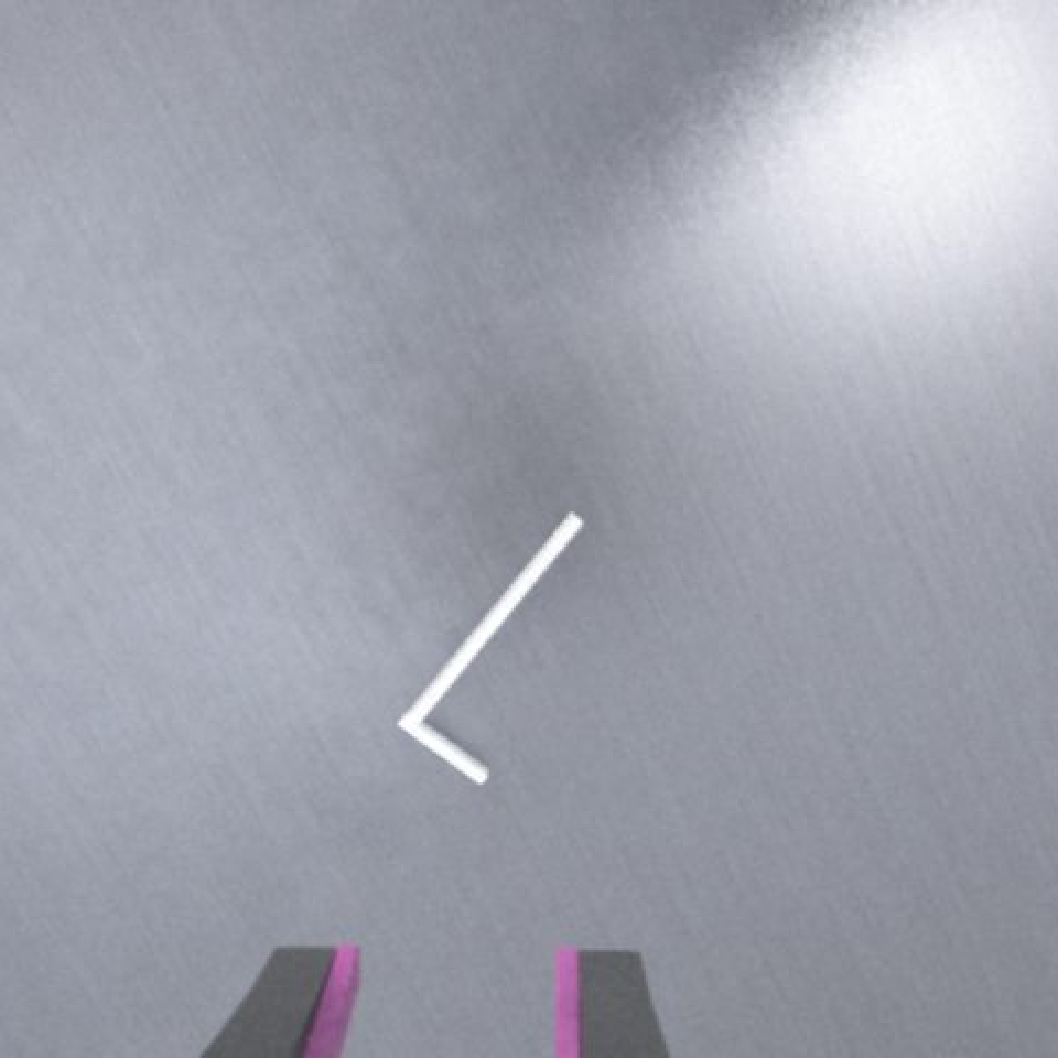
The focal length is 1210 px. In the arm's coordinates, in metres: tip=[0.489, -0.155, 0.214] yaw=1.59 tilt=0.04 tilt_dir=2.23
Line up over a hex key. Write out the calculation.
Hex key: at (474, 646)
Spot straight below the gripper: (490, 628)
Gap right in the image: about -0.003 m
Gap up in the image: about -0.004 m
Image right, in the arm's axes = (cos(yaw), sin(yaw)) = (cos(1.59), sin(1.59)) = (-0.019, 1.000)
Image up, in the arm's axes = (-sin(yaw), cos(yaw)) = (-1.000, -0.019)
Move = gap right * image right + gap up * image up = -0.003 * (-0.019, 1.000) + (-0.004) * (-1.000, -0.019) = (0.004, -0.003) m
New position = tip + move = (0.489, -0.155) + (0.004, -0.003) = (0.493, -0.158) m
Length of the move = sqrt(0.004^2 + (-0.003)^2) = 0.005 m
Lined up before the move (within 0.02 m)? 0.005 < 0.02, so yes
